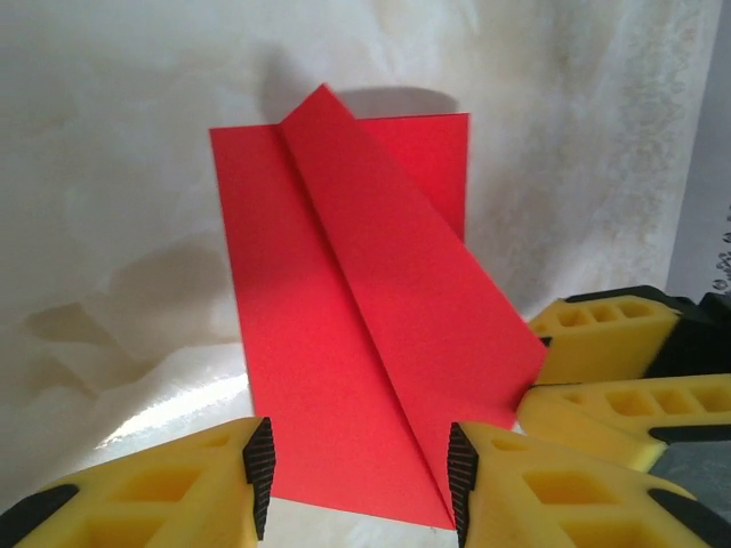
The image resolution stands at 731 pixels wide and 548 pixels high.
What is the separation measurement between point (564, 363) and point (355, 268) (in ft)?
0.306

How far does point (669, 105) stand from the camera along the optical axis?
1.253 ft

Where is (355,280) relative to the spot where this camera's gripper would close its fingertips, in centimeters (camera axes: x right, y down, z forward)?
(-0.1, -3.4, 3.8)

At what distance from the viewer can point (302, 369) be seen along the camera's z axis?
0.130 meters

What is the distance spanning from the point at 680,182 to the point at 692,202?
0.376 feet

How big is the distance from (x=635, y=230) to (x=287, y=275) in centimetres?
36.5

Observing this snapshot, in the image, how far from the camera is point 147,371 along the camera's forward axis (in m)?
0.098

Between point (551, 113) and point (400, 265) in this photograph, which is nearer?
point (400, 265)

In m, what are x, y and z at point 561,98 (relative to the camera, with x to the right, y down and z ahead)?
(0.102, -0.090, 0.223)

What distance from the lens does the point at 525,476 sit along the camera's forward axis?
0.069m

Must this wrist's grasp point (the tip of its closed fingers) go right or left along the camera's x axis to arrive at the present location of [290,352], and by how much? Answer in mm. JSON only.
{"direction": "left", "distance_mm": 20}

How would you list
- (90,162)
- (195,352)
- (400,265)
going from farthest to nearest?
(400,265)
(195,352)
(90,162)

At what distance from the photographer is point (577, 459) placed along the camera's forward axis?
0.072 metres

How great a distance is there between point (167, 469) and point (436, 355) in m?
0.092

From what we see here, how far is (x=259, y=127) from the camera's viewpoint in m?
0.106

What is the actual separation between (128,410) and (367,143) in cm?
8.5

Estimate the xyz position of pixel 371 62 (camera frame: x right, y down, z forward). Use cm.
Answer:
(0.4, -6.2, 12.8)

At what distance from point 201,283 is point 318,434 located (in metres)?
0.064

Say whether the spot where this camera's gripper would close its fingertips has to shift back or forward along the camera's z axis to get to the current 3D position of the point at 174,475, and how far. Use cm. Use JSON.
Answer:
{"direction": "back", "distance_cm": 2.2}

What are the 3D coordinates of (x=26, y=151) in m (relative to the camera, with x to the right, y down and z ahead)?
(-0.056, -0.022, 0.076)

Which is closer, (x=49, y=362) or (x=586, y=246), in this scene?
(x=49, y=362)

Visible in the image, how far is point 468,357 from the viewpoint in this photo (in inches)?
5.66

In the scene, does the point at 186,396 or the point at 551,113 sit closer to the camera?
the point at 186,396

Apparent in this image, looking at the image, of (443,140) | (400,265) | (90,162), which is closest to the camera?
(90,162)

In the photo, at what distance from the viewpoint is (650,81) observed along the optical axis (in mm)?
326

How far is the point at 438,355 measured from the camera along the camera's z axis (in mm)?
144

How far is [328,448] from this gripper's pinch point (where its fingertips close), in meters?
0.055
